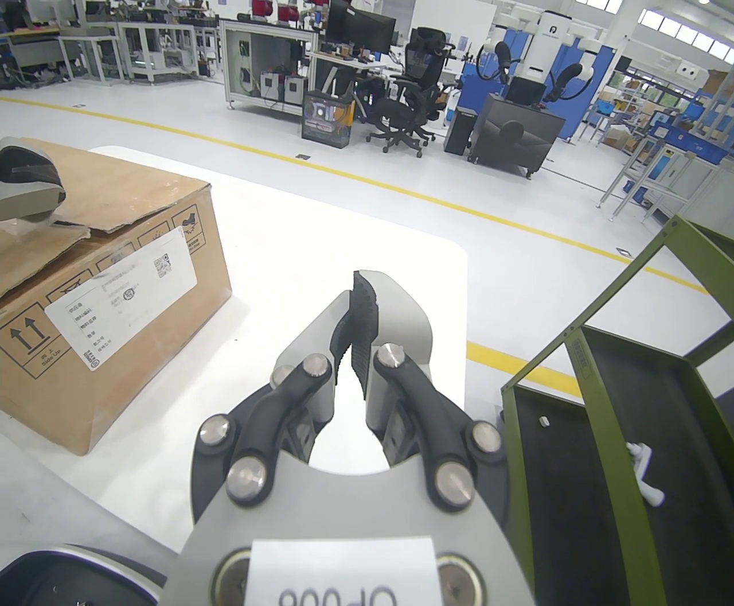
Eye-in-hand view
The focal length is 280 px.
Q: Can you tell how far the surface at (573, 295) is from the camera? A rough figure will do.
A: 70 in
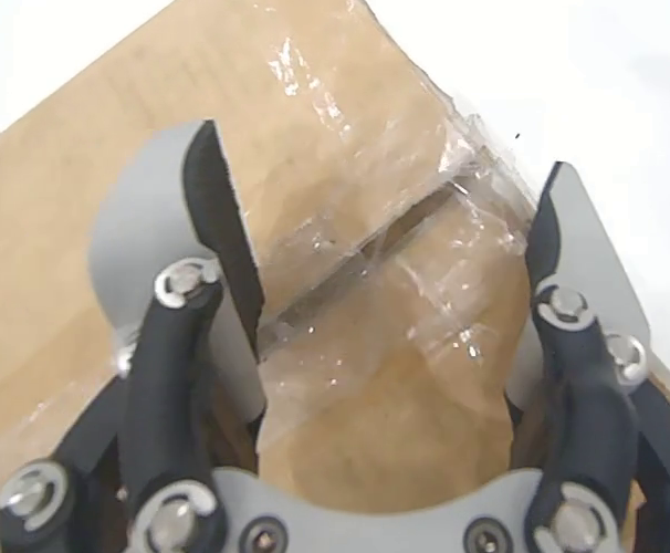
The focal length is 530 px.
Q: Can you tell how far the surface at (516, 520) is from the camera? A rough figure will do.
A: 3 in
